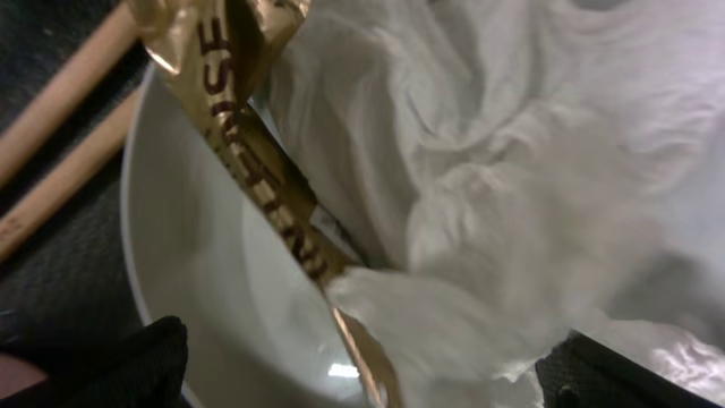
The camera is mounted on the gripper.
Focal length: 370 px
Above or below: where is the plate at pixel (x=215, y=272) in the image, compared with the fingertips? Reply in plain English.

In the image, the plate at pixel (x=215, y=272) is above the fingertips.

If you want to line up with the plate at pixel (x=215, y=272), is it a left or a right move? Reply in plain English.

Horizontally, the plate at pixel (x=215, y=272) is offset from the gripper to the left.

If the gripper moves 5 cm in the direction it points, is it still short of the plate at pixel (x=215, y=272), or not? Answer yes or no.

No.

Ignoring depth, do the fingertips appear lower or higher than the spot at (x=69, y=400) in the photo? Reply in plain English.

The fingertips are higher in the photo.

